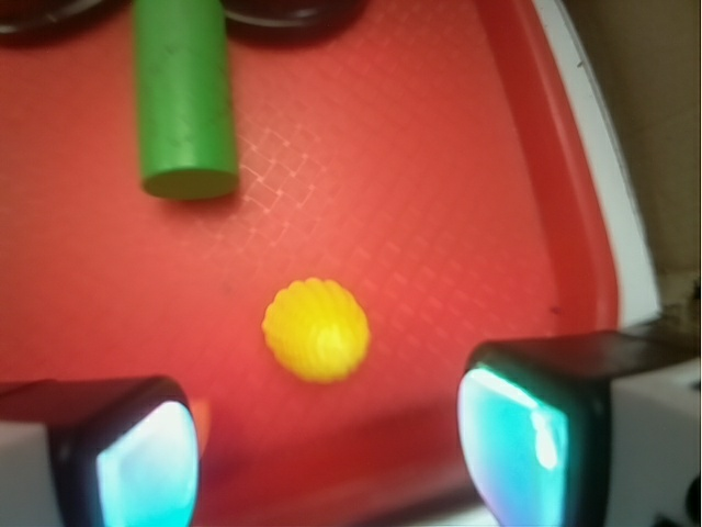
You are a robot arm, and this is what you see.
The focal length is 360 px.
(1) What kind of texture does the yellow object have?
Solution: Ridged, like a seashell
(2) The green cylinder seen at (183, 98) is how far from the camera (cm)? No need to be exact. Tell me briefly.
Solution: Its depth is about 10 centimeters.
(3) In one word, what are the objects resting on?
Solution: Tray
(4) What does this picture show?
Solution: A green cylinder, a yellow shell-like object and some glossy dark rounded objects sit on a red tray, with two glowing gripper fingers reaching in at the bottom.
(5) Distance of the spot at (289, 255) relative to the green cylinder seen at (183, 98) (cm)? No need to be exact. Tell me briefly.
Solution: My estimate is 6 centimeters.
